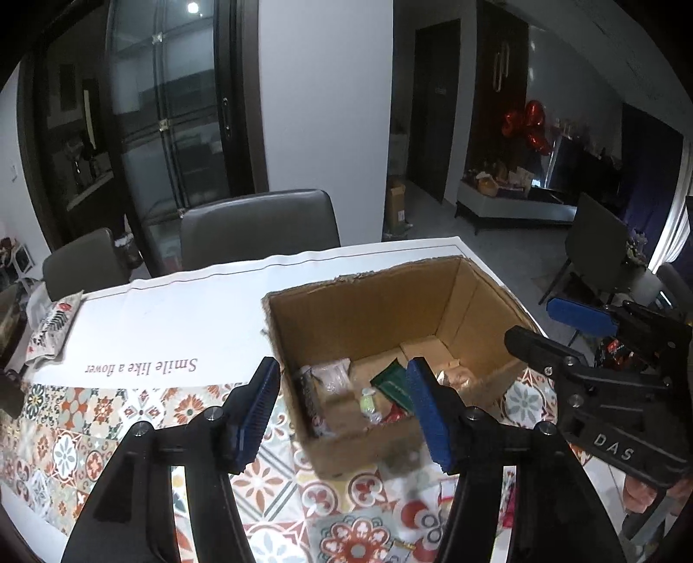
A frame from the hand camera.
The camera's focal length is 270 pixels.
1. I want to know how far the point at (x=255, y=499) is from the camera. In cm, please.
approx. 21.9 centimeters
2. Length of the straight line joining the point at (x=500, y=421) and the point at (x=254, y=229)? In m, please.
approx. 0.593 meters
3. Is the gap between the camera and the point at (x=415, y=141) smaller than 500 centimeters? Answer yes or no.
yes
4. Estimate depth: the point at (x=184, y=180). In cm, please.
approx. 112.2 centimeters
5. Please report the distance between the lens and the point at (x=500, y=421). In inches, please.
approx. 11.2 inches
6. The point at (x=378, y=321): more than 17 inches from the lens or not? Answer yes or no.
no
